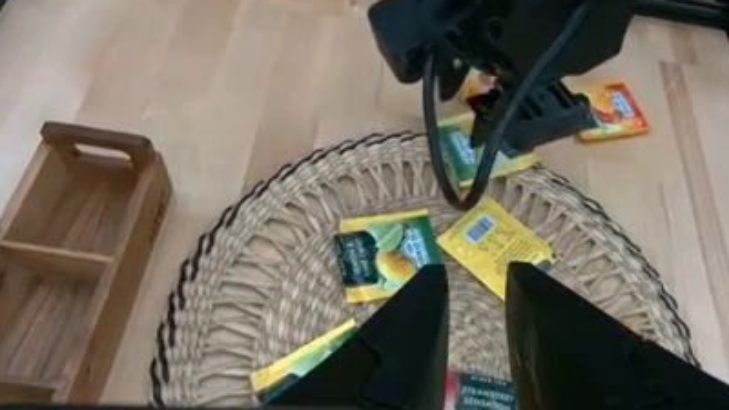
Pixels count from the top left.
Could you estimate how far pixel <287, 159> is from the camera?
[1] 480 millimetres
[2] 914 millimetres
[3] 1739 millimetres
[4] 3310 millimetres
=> 1
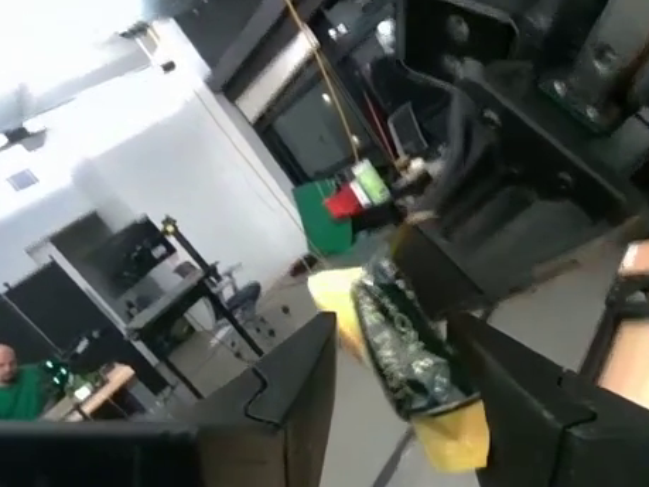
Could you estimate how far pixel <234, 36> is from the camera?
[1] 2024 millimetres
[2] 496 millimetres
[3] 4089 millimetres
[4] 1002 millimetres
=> 3
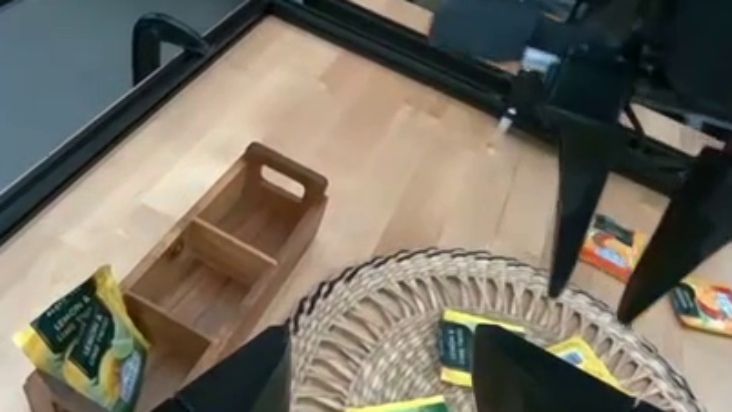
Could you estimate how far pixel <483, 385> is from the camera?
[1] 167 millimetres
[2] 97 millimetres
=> 2
